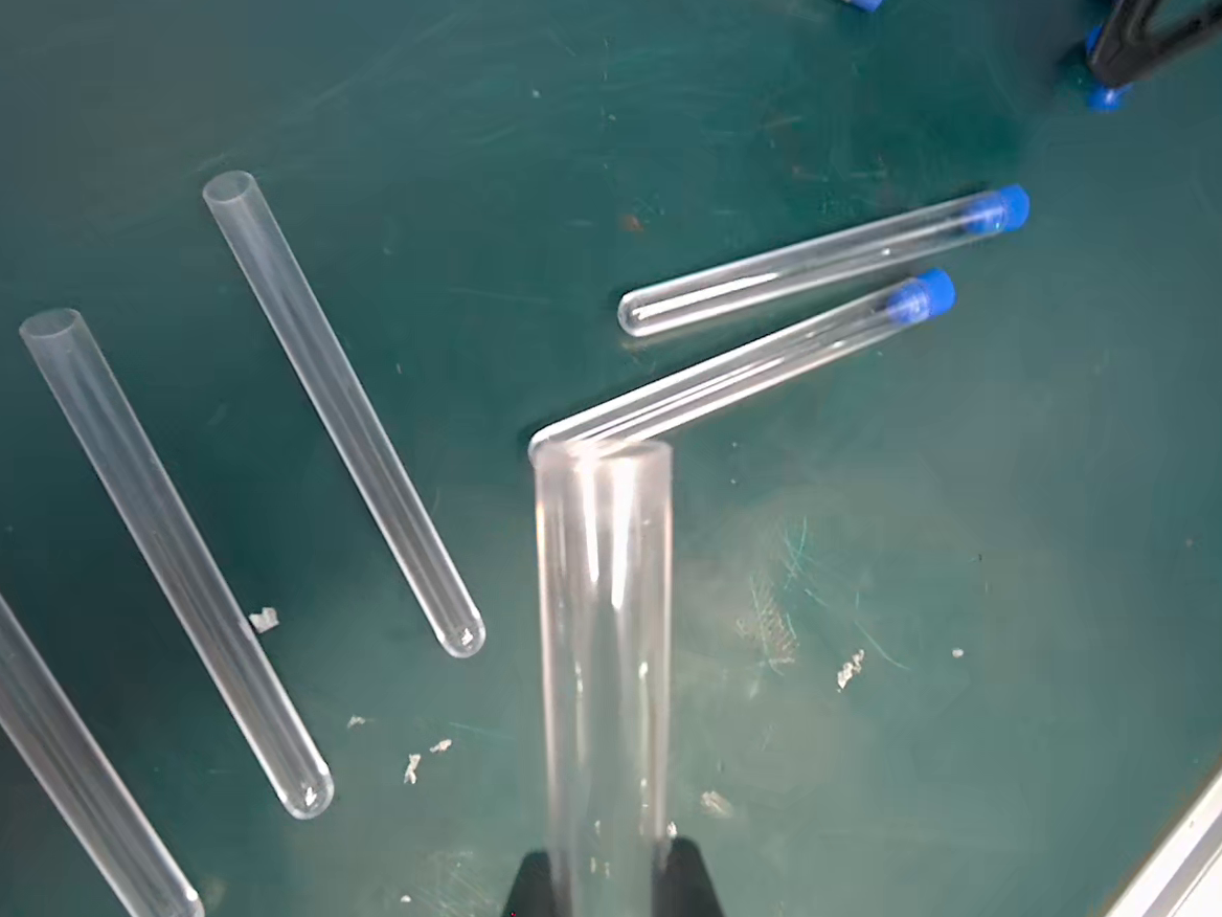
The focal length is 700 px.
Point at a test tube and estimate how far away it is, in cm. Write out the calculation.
Pixel: (235, 200)
Edge pixels: (222, 175), (471, 656)
Size in pixels = √((471 - 222)² + (656 - 175)²) = 542 px
Real size ≈ 15.5 cm
Depth = focal length × real size / size in pixels = 700 × 15.5 / 542 = 20.0 cm
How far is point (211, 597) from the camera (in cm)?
20.0
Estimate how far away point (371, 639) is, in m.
0.208
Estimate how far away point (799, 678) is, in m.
0.235
